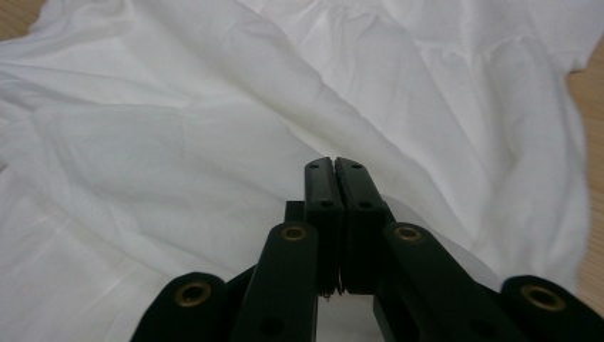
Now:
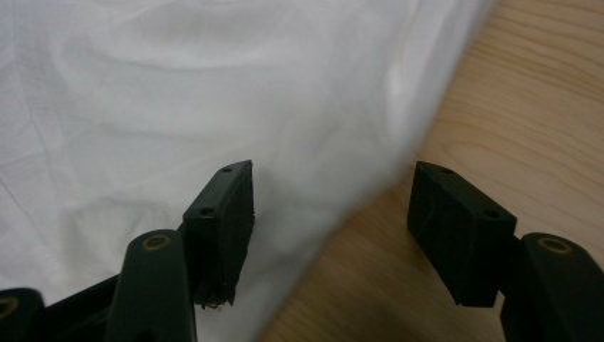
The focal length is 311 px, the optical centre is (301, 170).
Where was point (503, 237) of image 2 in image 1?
on the gripper
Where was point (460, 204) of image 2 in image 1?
on the gripper
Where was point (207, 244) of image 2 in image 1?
on the gripper
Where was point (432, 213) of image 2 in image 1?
on the gripper
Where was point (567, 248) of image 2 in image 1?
on the gripper
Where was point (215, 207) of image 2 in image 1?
on the gripper
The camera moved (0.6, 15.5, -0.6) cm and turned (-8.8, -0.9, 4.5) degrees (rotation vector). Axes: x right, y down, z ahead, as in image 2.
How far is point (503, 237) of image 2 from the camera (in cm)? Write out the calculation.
Match in image 1: it moves with the camera, so can't triangulate
Estimated depth ≈ 6.8 cm
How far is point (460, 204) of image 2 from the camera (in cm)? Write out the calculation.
Match in image 1: it moves with the camera, so can't triangulate
Estimated depth ≈ 7.4 cm
